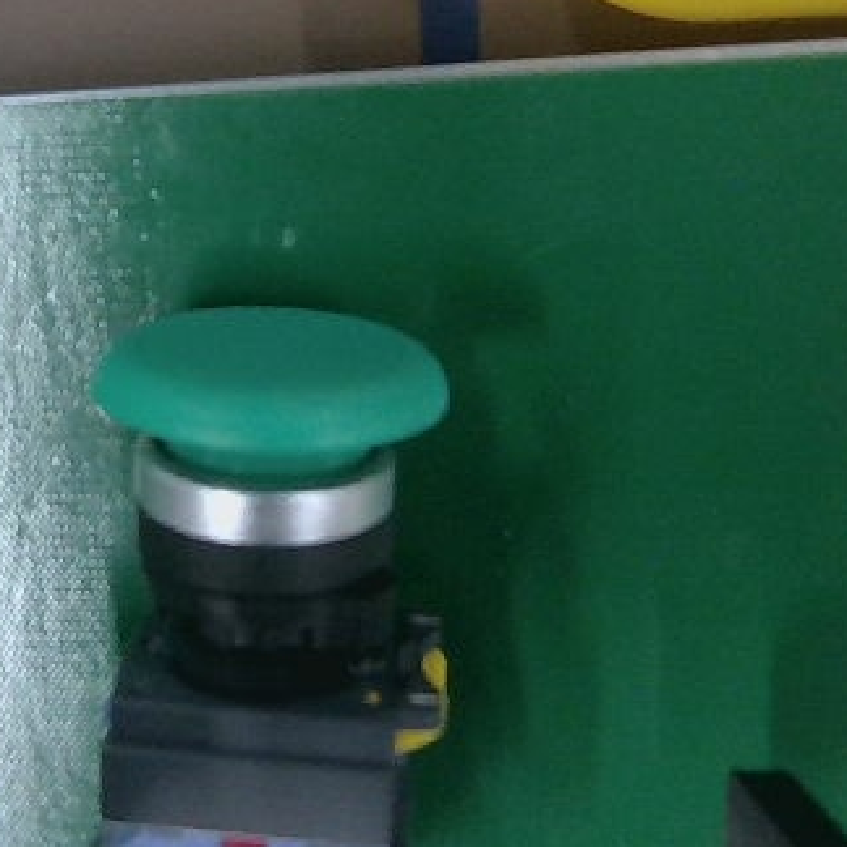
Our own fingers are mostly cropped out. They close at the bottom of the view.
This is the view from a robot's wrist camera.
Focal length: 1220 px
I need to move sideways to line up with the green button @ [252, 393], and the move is 0.5 in left.
